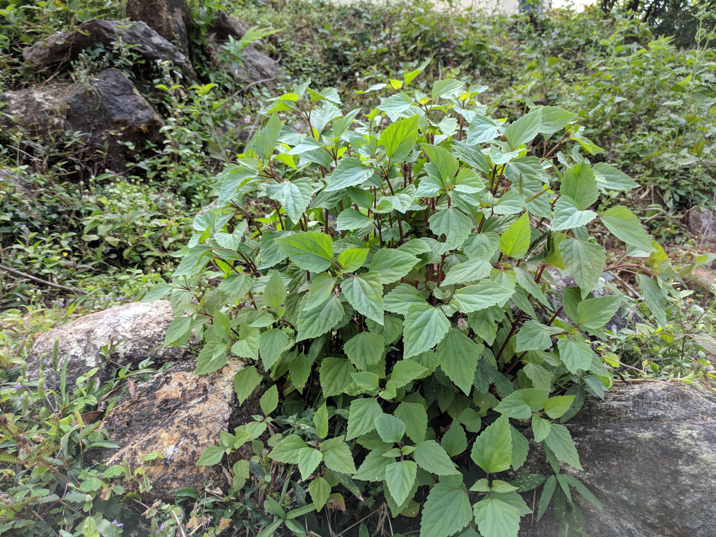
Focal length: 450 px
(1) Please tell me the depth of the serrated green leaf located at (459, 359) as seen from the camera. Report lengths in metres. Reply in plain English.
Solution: The serrated green leaf located at (459, 359) lies at roughly 0.61 metres from the camera.
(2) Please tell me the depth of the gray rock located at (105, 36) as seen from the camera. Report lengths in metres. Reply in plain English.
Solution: The gray rock located at (105, 36) lies at roughly 1.73 metres from the camera.
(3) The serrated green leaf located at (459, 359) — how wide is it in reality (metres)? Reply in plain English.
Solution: Width-wise, the serrated green leaf located at (459, 359) comes in at 0.06 metres.
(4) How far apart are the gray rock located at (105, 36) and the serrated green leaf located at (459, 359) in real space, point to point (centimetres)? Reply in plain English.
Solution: The distance of the gray rock located at (105, 36) from the serrated green leaf located at (459, 359) is about 187 centimetres.
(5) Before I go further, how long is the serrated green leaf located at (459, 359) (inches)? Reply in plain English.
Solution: The length of the serrated green leaf located at (459, 359) is about 4 inches.
